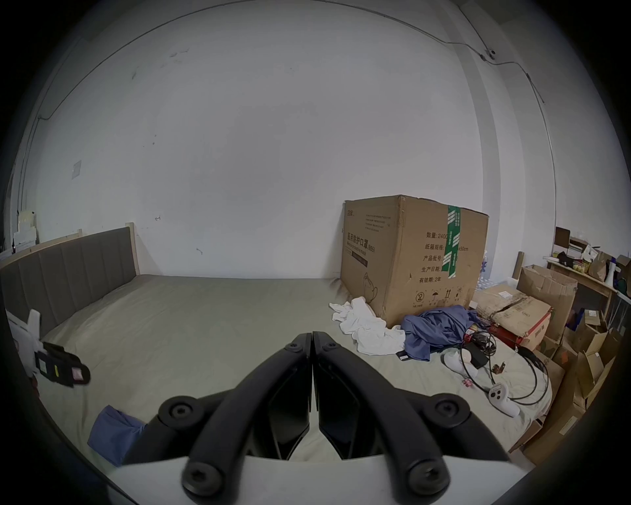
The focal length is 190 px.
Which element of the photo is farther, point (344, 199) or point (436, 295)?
point (344, 199)

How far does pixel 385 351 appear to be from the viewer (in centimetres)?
51.0

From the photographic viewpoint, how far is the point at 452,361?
407 millimetres

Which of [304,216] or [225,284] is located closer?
[225,284]

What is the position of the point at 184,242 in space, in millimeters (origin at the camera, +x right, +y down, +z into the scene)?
(-857, -67, 1031)

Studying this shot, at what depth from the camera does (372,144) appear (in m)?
1.056

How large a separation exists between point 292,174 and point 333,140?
337 millimetres

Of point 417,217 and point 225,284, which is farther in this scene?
point 225,284

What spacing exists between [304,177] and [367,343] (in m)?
0.930

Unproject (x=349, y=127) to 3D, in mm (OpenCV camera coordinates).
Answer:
(216, -802, 1013)

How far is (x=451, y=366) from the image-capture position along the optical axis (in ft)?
1.314

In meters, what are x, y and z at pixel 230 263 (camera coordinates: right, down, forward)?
(-0.540, 0.065, 1.105)

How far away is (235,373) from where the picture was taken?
0.409m

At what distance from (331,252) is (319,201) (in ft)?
1.096

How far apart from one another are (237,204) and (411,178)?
3.861 ft

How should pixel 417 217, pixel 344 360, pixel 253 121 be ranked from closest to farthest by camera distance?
pixel 344 360
pixel 417 217
pixel 253 121

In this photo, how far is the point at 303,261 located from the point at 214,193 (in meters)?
0.704

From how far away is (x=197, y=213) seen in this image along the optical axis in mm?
1006

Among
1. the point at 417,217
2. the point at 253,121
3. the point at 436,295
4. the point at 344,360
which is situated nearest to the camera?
the point at 344,360

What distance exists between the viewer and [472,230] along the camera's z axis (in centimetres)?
59.9

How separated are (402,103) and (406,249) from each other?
1.229 m

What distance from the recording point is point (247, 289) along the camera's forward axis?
952 millimetres

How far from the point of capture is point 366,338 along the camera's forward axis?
0.551 m
